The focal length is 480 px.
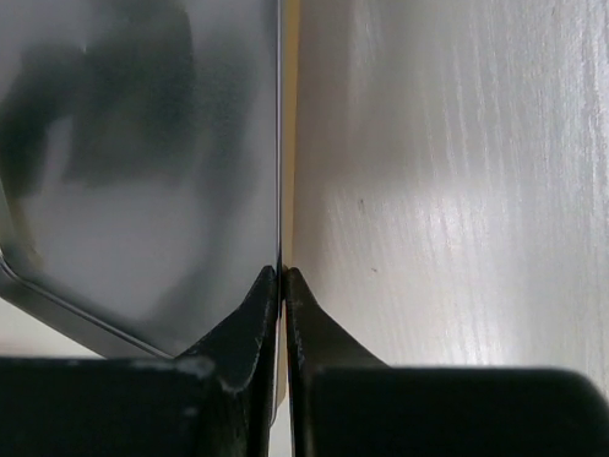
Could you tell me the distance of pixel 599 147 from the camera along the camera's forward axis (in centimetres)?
13.9

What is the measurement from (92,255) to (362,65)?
0.518ft

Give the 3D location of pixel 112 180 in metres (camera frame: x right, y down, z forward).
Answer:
(-0.081, -0.020, 0.199)

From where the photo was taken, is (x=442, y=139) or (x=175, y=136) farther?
(x=175, y=136)

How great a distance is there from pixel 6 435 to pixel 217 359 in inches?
1.88

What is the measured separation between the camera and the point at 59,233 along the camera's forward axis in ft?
0.76

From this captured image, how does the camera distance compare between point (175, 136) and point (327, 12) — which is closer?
point (327, 12)

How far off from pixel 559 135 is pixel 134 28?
141 mm

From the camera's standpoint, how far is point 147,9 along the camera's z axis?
15.6 centimetres

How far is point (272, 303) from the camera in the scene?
0.367 feet

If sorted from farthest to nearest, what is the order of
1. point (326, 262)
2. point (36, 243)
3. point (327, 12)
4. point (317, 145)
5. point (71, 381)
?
1. point (36, 243)
2. point (326, 262)
3. point (317, 145)
4. point (327, 12)
5. point (71, 381)

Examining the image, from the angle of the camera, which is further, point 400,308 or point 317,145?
point 400,308

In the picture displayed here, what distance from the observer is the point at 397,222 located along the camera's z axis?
0.17m

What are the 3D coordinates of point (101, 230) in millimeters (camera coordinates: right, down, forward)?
(-94, 1, 217)

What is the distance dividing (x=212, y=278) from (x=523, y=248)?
0.12 meters

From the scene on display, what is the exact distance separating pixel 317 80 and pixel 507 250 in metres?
0.09

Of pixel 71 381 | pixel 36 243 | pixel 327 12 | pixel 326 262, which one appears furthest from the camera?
pixel 36 243

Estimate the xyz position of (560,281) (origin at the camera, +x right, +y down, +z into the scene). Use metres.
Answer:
(0.087, 0.018, 0.165)

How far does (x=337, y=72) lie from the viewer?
0.498 ft

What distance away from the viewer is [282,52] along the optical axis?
0.14m

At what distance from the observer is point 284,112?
0.14 metres

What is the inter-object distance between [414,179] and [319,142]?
35 millimetres

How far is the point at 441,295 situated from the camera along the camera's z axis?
0.18 m
